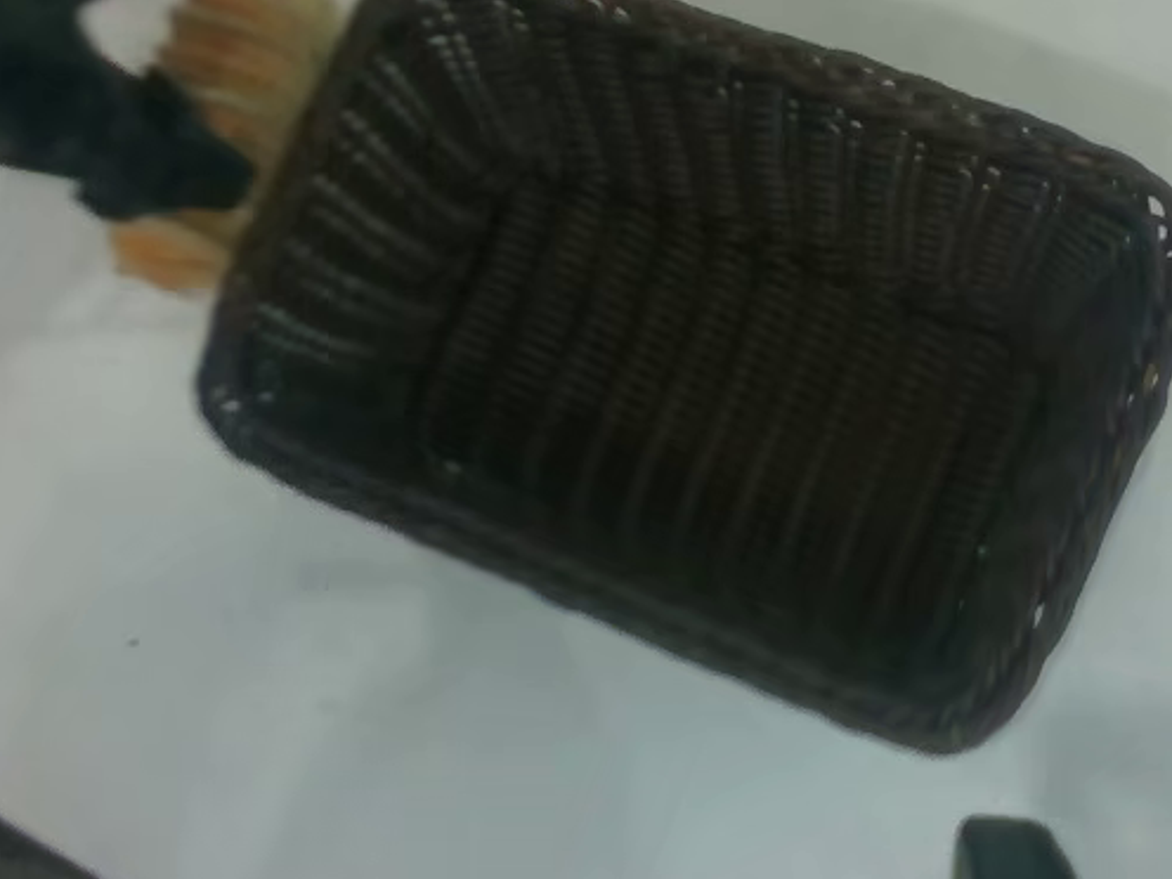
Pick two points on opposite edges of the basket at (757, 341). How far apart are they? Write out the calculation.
True size ~ 29.7 cm
Opposite edges: (294, 145), (1117, 498)
Size in the image = sqrt((1117 - 294)**2 + (498 - 145)**2) = 896 px
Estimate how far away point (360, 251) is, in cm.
53.2
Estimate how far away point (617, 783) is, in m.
0.553
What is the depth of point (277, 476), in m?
0.489
